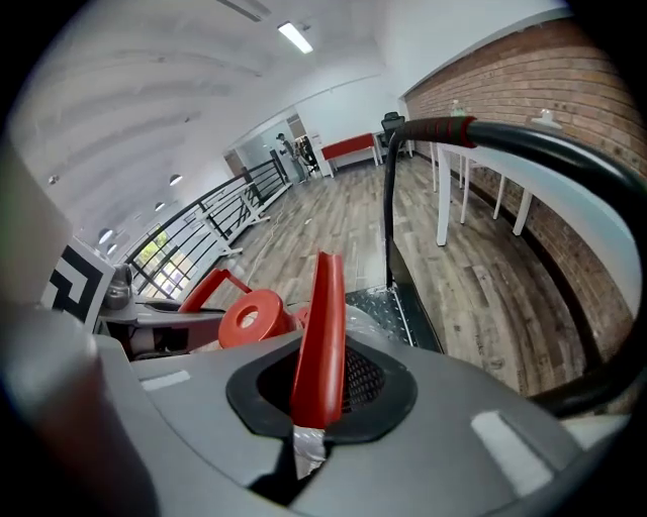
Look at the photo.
Which is the more faraway one, the surface at <214, 191> or the surface at <286, 125>? The more distant is the surface at <286, 125>.
Tell me how far into the scene the surface at <359, 254> sits, measured from the camera. I'd estimate 3.9 feet.
Let me know the depth of the surface at <297, 138>. Roughly 13.1 feet.
